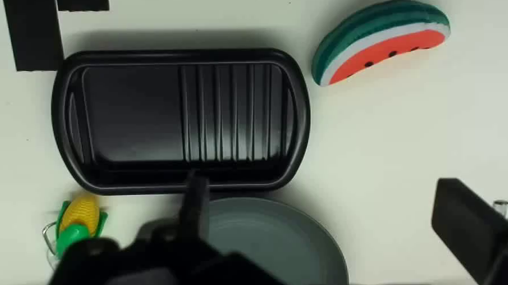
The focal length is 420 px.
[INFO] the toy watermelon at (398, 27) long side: 4.8 inches
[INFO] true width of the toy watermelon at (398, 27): 2.0 inches
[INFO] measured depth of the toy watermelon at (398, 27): 14.9 inches
